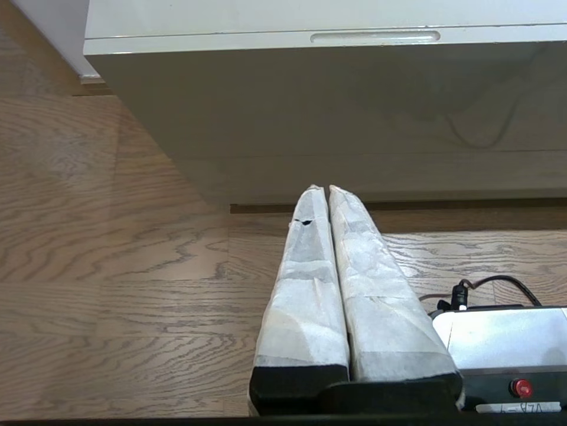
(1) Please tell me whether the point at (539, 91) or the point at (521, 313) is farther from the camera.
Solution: The point at (521, 313) lies farther out.
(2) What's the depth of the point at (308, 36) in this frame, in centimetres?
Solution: Close to 37.0 centimeters.
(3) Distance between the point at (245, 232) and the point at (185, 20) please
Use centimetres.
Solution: Estimated: 62.2 centimeters.
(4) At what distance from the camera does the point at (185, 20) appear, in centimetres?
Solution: Roughly 38.0 centimeters.
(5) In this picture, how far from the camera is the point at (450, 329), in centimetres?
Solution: Around 62.9 centimeters.
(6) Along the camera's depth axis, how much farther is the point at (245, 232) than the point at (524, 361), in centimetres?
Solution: About 34.6 centimeters further away.
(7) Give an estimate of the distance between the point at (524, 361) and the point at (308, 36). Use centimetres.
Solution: About 60.0 centimeters, straight-line.
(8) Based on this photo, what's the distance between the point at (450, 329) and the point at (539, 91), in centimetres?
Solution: My estimate is 38.6 centimeters.
